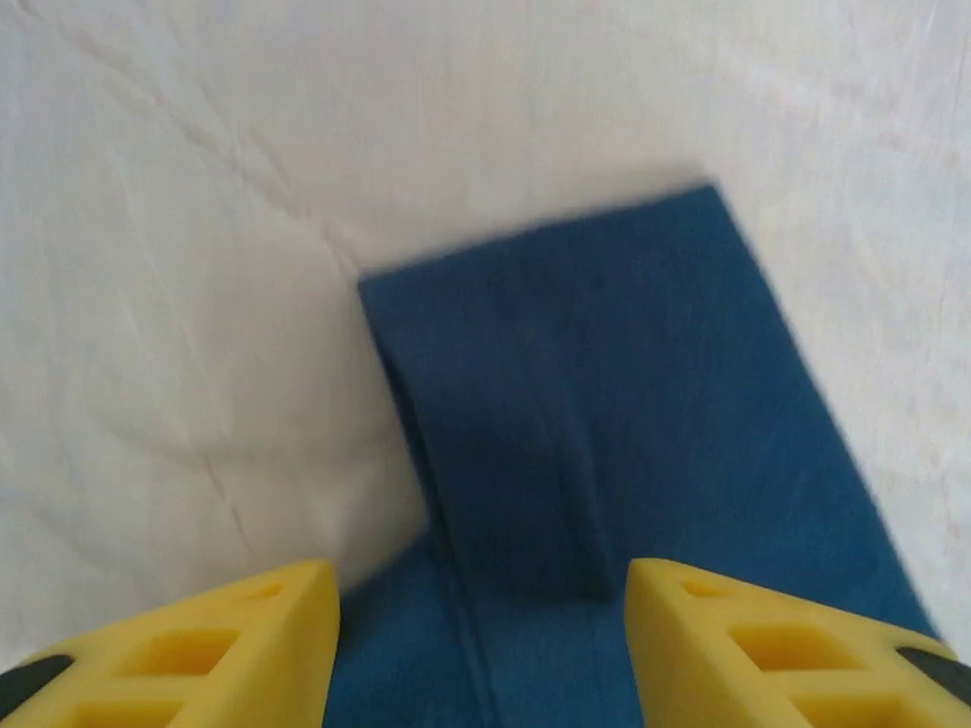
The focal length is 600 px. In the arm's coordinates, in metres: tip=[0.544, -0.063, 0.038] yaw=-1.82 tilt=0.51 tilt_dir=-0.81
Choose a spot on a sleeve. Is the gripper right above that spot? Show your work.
Sleeve: at (607, 410)
Spot straight below the gripper: (470, 575)
Error right in the picture ~ 0.025 m
Error up in the picture ~ 0.026 m
Picture right, in the arm's axes = (cos(yaw), sin(yaw)) = (cos(-1.82), sin(-1.82)) = (-0.247, -0.969)
Picture up, in the arm's axes = (-sin(yaw), cos(yaw)) = (0.969, -0.247)
Move = error right * picture right + error up * picture up = 0.025 * (-0.247, -0.969) + 0.026 * (0.969, -0.247) = (0.019, -0.031) m
Target = tip + move = (0.544, -0.063) + (0.019, -0.031) = (0.563, -0.094) m
Length of the move = sqrt(0.019**2 + (-0.031)**2) = 0.036 m
Lined up (within 0.02 m)? 0.036 >= 0.02, so no
